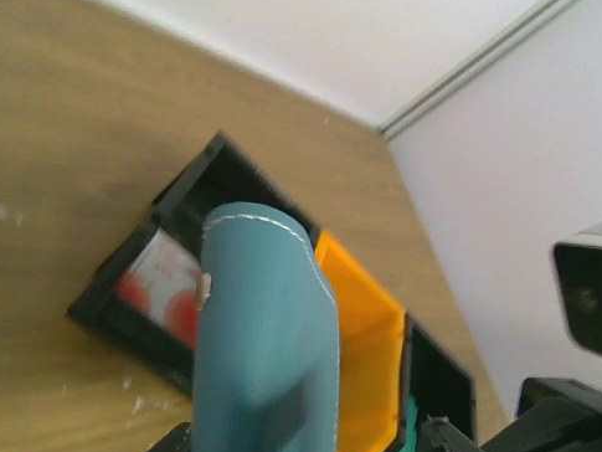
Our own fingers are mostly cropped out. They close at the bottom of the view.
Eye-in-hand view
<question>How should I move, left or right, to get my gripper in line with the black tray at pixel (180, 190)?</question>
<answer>left</answer>
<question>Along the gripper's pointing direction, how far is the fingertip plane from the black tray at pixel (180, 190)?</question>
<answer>246 millimeters</answer>
